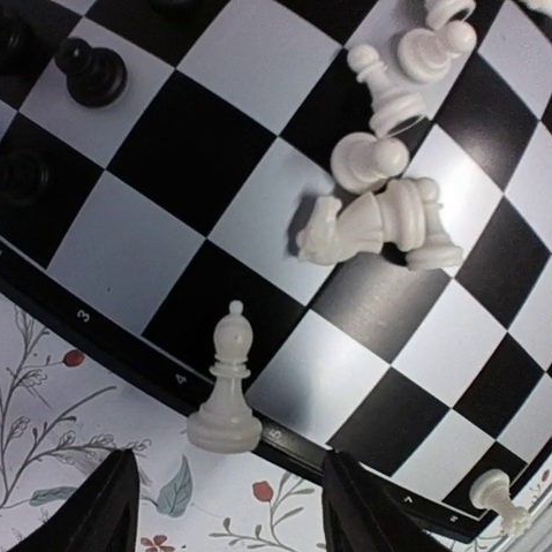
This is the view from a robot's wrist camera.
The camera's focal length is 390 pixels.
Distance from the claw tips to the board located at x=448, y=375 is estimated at 7 centimeters.
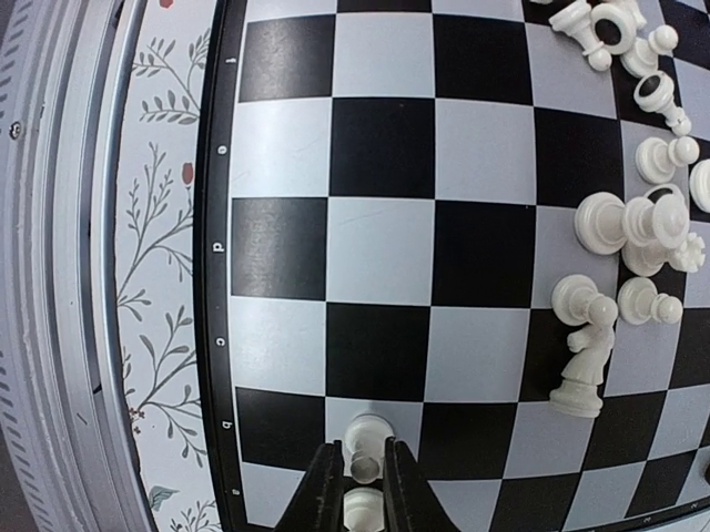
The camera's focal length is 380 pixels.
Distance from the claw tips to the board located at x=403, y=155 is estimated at 9 centimeters.
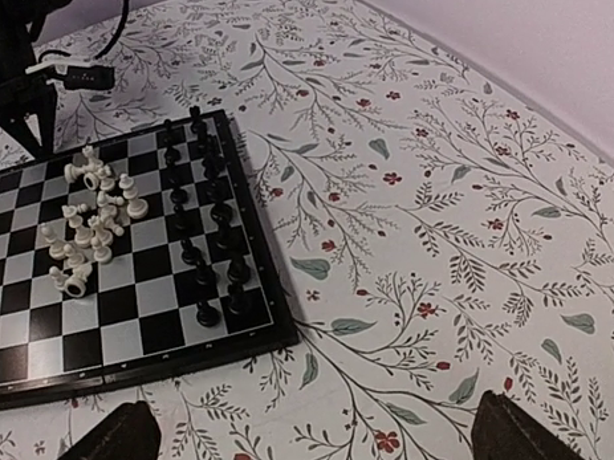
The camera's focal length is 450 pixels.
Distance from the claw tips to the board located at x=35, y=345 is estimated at 29 centimeters.
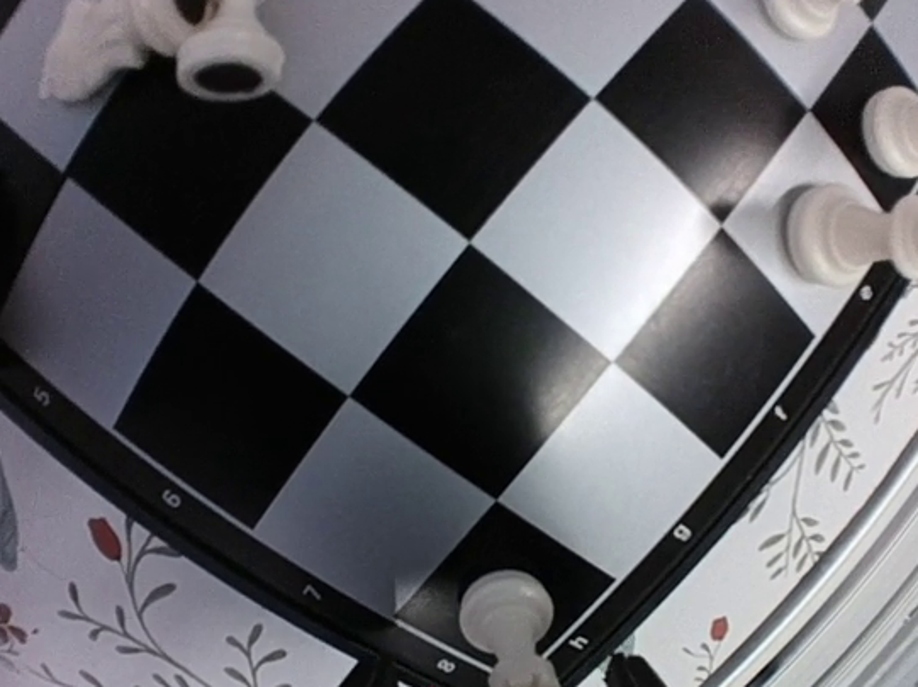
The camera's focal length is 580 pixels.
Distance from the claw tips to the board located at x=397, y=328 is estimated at 6 centimeters.
